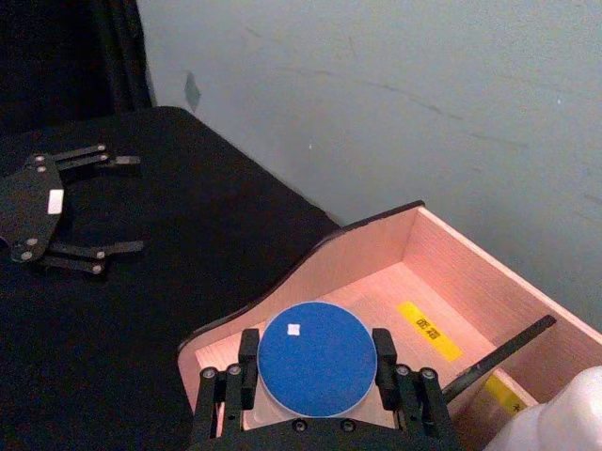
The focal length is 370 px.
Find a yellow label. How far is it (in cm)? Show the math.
Location: (425, 326)
Endpoints: (402, 303), (456, 357)
Size in the image = sqrt((456 - 402)**2 + (357 - 303)**2) = 76 px
True size ~ 4.9 cm
Depth = focal length * true size / size in the image = 370 * 4.9 / 76 = 23.9 cm
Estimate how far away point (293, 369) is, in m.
0.144
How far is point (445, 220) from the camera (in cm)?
34.1
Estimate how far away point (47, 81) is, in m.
0.733
